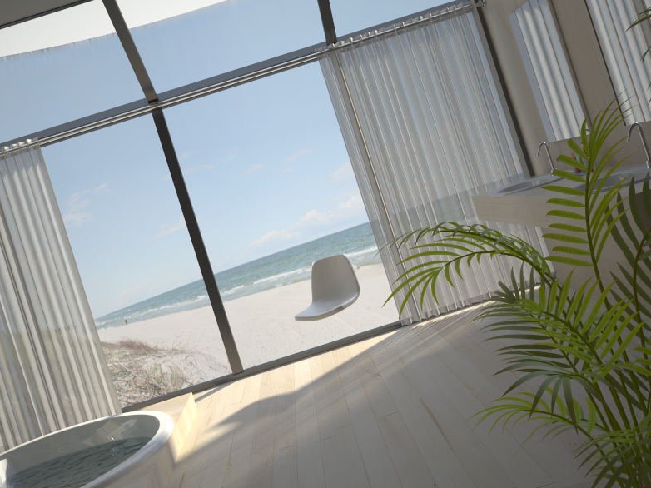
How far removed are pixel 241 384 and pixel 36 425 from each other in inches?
59.3

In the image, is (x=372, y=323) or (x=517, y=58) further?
(x=372, y=323)

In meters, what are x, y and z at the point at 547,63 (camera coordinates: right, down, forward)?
(1.34, -1.09, 4.45)

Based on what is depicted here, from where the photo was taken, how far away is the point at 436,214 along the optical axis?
5343 mm

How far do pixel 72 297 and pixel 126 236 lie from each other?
1005 centimetres

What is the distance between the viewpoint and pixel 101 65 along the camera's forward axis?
1492 cm

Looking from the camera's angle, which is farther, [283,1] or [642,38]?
[283,1]

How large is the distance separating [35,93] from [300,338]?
7447 mm

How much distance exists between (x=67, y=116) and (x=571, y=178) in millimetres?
14565

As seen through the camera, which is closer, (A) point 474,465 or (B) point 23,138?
(A) point 474,465

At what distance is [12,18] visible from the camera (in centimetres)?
447

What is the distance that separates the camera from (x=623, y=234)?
3.01 metres

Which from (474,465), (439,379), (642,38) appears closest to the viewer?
(474,465)

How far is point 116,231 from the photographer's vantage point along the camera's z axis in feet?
49.1

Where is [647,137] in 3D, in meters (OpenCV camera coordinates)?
(1.57, -0.52, 3.66)

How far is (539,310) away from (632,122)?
8.56 ft

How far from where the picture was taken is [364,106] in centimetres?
526

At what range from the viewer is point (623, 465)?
1.50 m

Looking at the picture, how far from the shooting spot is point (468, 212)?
534cm

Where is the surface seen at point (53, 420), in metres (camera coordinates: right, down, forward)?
(-1.95, 1.26, 5.30)

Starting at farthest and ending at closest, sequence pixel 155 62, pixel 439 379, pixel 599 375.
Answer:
pixel 155 62, pixel 439 379, pixel 599 375

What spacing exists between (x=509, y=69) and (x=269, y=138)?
35.0 ft

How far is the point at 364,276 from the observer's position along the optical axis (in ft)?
51.6
